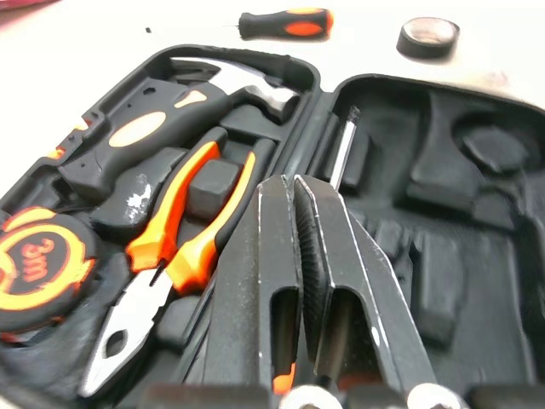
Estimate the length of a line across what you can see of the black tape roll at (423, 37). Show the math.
True size ≈ 4.9 cm
Endpoints: (399, 35), (455, 41)
Apparent size = √((455 - 399)² + (41 - 35)²) = 56 px
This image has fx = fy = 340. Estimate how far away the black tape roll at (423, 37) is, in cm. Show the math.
Distance from the camera = focal length × true size / apparent size = 340 × 4.9 / 56 = 29.8 cm
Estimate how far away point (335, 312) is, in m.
0.060
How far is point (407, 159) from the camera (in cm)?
21.2
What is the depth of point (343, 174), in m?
0.202
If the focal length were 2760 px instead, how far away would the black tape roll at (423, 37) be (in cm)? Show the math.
Distance from the camera = focal length × true size / apparent size = 2760 × 4.9 / 56 = 241.5 cm
